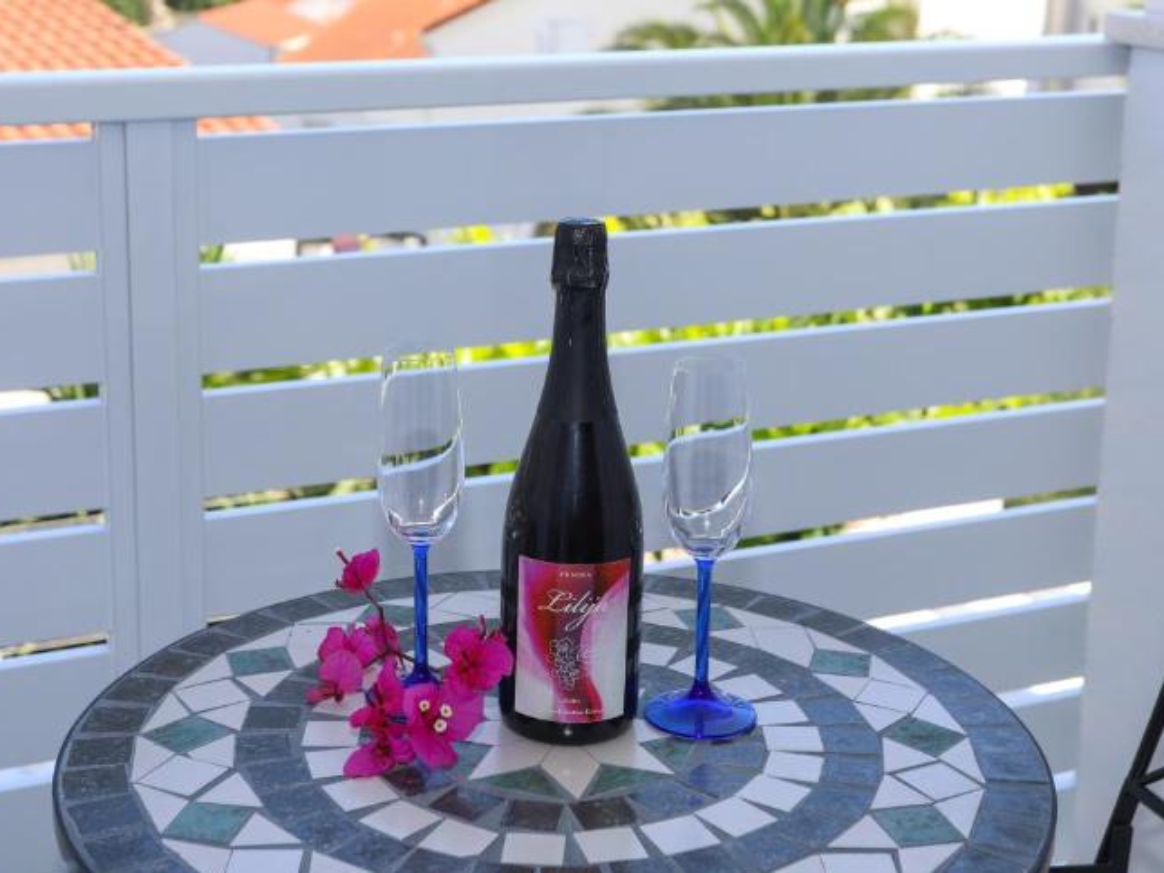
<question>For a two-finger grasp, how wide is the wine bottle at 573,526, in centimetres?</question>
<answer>around 7.9 cm</answer>
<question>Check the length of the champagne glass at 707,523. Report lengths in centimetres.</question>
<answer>around 22.3 cm</answer>
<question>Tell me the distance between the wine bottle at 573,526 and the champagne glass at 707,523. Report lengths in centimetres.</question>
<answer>around 8.0 cm</answer>
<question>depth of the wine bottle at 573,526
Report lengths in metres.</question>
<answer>around 1.621 m</answer>
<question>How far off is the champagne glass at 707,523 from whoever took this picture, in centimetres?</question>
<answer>around 163.7 cm</answer>
